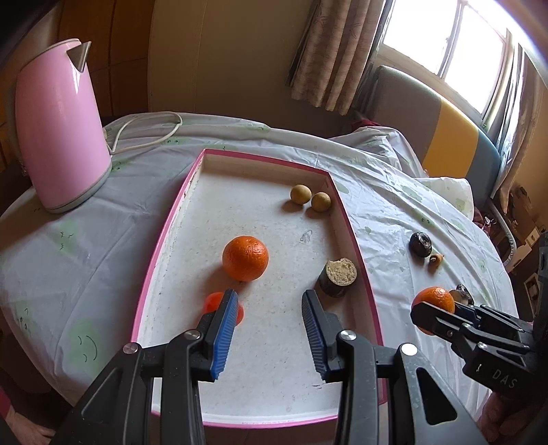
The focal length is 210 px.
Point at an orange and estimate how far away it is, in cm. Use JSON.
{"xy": [244, 255], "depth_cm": 16.5}
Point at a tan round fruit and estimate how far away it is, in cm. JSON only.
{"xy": [320, 203], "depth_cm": 26.4}
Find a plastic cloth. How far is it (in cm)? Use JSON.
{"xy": [96, 283], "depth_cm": 15.1}
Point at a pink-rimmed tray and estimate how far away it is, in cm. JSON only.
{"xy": [231, 193], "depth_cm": 26.0}
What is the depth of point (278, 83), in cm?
96.8
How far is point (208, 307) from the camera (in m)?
0.142
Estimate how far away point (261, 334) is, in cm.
16.0
